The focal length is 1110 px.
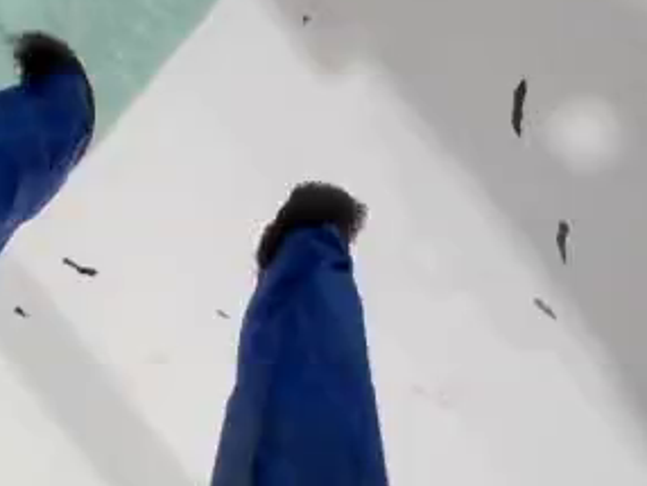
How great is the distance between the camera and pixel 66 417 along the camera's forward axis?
333mm

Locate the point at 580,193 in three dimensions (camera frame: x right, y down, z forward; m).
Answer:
(0.053, -0.010, 0.234)

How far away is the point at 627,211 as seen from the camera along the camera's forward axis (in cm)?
23.1

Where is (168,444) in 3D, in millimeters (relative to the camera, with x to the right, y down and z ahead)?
(-45, 59, 318)

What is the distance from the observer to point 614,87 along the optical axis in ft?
0.73

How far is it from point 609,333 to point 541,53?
0.06 meters

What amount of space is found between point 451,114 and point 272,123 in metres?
0.04

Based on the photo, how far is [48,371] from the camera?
328mm

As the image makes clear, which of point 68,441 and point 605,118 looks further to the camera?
point 68,441

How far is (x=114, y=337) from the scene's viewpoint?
0.31m

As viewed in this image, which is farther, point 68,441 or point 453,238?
point 68,441

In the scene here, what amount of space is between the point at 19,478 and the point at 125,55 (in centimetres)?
15.8

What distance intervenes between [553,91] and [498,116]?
0.042 ft

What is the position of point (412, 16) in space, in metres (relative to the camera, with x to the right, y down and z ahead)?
(0.018, -0.047, 0.233)

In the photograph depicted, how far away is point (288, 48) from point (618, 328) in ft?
0.31

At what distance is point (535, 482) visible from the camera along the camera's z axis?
270 millimetres

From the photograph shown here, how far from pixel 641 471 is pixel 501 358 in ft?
0.13

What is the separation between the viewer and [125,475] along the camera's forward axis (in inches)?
13.07

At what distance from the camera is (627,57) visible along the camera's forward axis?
0.22 metres

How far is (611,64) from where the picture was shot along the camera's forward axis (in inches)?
8.64
